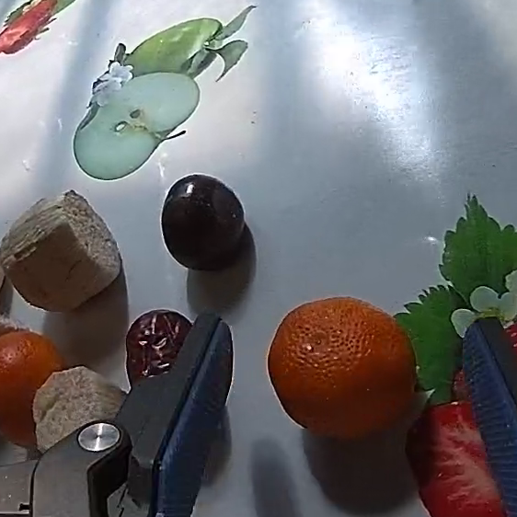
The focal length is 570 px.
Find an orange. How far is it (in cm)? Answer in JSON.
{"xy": [339, 361], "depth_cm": 10.9}
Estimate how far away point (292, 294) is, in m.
0.149
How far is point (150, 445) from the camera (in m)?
0.076
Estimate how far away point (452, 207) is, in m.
0.151
